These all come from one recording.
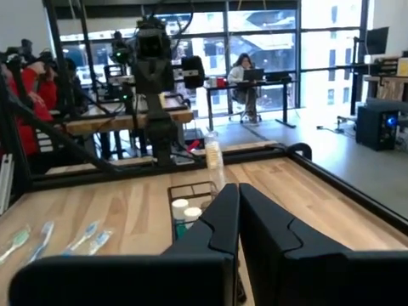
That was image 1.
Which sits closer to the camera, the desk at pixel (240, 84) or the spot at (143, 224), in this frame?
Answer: The spot at (143, 224).
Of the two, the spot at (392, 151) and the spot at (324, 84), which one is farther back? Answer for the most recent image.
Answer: The spot at (324, 84).
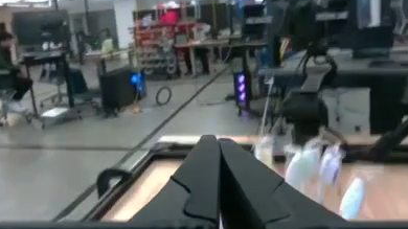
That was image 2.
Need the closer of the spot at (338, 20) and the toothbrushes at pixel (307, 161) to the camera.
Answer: The toothbrushes at pixel (307, 161).
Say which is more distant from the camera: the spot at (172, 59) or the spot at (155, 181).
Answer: The spot at (172, 59).
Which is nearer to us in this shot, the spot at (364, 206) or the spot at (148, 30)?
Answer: The spot at (364, 206).
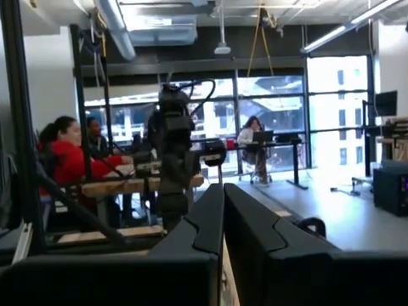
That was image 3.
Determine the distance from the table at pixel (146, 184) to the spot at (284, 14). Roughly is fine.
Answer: 12 ft.
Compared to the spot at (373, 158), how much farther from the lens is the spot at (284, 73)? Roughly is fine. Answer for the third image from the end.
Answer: 5 ft.
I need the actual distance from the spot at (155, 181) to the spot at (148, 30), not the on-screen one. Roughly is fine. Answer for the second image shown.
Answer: 17 ft.
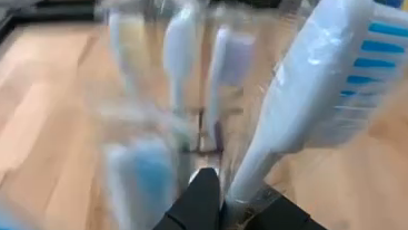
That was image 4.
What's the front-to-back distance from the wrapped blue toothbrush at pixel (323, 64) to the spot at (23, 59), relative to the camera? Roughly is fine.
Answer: 2 ft.
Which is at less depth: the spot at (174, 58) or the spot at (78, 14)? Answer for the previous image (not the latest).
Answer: The spot at (78, 14).
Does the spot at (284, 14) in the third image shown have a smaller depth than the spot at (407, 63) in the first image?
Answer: No.
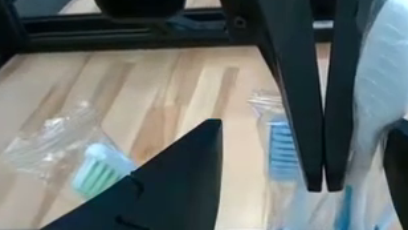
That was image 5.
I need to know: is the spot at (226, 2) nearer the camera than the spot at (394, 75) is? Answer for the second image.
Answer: No.
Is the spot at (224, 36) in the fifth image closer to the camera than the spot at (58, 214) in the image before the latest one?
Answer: No.
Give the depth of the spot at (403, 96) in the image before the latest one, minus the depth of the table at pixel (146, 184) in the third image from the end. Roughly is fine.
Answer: -4 ft.
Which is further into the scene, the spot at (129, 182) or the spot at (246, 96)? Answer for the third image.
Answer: The spot at (246, 96).
